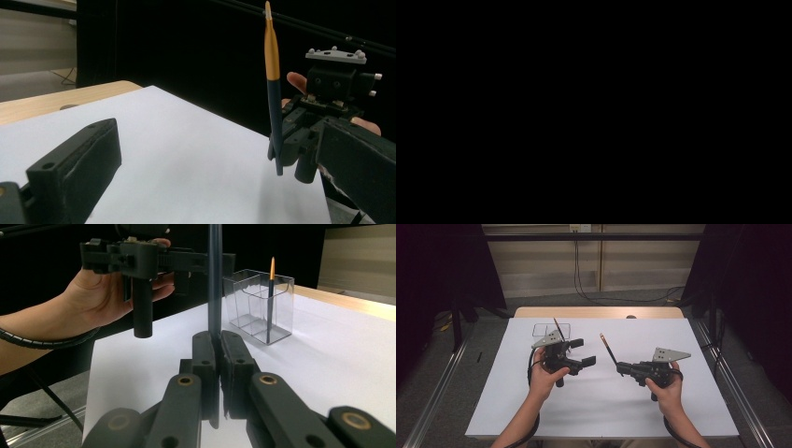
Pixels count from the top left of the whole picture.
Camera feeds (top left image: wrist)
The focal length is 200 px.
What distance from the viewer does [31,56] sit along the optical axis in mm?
1358

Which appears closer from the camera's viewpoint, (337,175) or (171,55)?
(337,175)

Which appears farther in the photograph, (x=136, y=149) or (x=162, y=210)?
(x=136, y=149)

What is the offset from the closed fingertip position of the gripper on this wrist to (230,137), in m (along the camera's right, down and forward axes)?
(0.065, 0.053, 0.362)

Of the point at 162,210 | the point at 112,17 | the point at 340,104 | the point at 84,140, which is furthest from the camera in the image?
the point at 112,17

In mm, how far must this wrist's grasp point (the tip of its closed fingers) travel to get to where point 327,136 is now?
54

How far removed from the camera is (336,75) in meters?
0.21

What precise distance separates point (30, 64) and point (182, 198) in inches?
64.41

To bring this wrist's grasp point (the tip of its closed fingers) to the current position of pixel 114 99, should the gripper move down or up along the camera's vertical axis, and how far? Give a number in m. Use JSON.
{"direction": "up", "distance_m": 0.037}

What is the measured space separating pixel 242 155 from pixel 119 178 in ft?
0.82

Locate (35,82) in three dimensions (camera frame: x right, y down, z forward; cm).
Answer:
(-136.0, -24.5, 167.2)

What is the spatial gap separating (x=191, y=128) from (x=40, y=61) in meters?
1.52

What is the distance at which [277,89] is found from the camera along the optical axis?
0.408ft

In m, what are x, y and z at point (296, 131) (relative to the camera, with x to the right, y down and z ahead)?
(0.086, 0.018, 0.178)

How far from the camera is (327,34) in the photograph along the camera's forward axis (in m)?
0.95

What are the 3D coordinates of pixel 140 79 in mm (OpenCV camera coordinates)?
(-434, -242, 1522)

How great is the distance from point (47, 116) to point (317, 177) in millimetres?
543

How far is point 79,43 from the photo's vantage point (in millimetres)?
1188

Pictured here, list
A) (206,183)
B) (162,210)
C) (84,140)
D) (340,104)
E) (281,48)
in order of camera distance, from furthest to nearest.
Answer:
(281,48), (206,183), (162,210), (340,104), (84,140)

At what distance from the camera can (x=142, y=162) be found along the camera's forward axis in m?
0.32

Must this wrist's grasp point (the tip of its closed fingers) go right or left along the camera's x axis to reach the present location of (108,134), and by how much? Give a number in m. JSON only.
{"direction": "left", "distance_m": 0.045}

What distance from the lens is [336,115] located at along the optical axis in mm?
212

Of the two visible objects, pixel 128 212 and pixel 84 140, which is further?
pixel 128 212

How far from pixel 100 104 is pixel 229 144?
0.29m

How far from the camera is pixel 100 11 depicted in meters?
1.21

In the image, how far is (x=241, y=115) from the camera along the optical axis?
1246mm

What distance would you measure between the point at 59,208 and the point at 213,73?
123.0 centimetres
